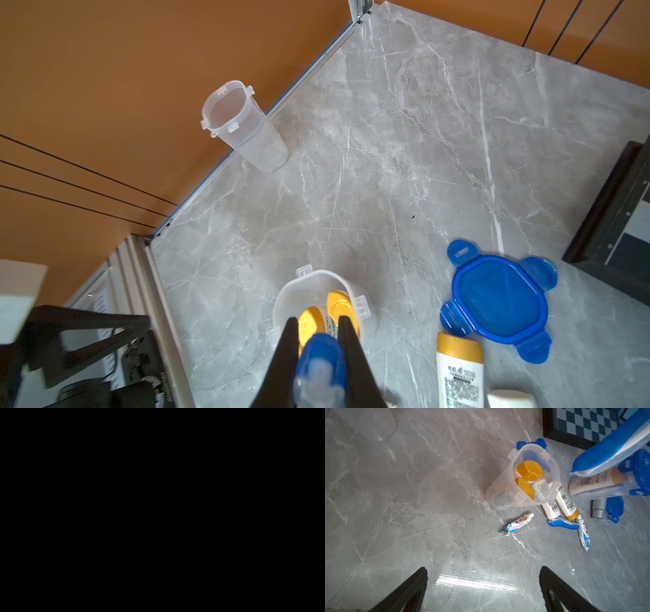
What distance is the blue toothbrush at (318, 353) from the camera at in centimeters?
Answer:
7.3 cm
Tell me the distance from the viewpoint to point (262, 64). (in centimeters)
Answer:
47.7 cm
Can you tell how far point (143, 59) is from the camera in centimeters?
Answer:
35.5 cm
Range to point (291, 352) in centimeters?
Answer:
6.8 cm
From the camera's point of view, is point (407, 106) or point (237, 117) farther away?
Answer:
point (407, 106)
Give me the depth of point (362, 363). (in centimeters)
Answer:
6.4 cm
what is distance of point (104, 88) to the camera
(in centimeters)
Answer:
34.7 cm
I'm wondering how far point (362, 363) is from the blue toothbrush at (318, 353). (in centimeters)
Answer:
1.6 cm
